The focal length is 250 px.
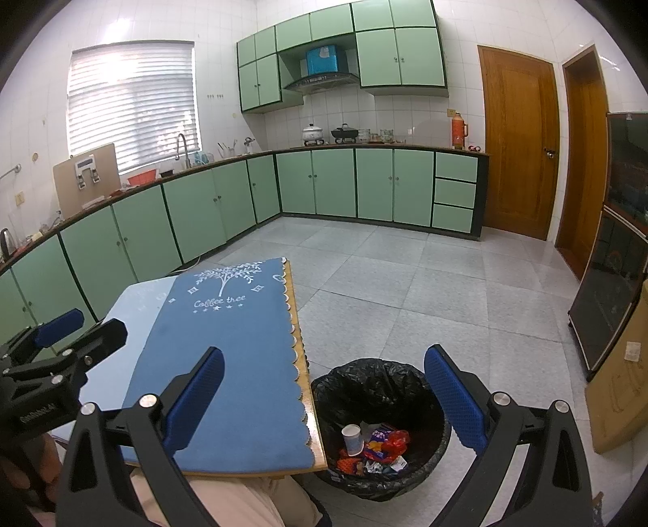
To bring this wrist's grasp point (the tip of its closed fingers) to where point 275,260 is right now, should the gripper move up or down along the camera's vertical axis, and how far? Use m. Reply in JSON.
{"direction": "up", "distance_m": 0.081}

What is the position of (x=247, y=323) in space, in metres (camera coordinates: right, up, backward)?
(-0.154, -0.094, -0.473)

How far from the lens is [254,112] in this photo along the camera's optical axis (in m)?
2.580

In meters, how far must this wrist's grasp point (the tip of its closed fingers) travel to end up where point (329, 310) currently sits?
1.181

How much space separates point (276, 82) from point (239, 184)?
1293 mm

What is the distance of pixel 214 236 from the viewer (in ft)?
6.665

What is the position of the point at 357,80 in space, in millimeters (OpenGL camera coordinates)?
(339, 1987, -1924)

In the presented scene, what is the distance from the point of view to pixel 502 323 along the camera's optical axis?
1051 millimetres

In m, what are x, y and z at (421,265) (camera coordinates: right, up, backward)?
(0.674, 0.078, -1.636)

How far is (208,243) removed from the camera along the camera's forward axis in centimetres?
198.9

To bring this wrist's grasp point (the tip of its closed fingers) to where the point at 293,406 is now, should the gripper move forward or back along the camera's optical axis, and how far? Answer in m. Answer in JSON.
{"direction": "forward", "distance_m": 0.182}

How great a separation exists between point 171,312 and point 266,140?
316.6 centimetres

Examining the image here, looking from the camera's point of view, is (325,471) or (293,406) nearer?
(293,406)

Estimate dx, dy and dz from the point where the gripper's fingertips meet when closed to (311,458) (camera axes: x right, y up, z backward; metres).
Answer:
(-0.017, -0.185, -0.114)

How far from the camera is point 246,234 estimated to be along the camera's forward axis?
2436 millimetres

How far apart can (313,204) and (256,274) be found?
2.092 meters

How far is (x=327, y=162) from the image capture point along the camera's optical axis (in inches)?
88.93

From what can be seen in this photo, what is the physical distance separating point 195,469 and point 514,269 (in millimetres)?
2061

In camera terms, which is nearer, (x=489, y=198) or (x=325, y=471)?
(x=325, y=471)

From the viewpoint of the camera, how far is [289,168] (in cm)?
248.7

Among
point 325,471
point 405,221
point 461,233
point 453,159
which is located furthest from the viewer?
point 405,221

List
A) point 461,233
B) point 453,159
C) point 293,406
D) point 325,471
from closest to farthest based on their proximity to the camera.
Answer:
point 293,406 → point 325,471 → point 453,159 → point 461,233

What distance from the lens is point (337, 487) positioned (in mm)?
348

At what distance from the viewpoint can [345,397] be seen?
0.586 m

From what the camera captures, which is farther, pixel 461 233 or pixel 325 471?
pixel 461 233

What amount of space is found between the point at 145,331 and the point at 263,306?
0.298 m

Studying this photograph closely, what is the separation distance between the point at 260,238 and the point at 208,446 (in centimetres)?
217.0
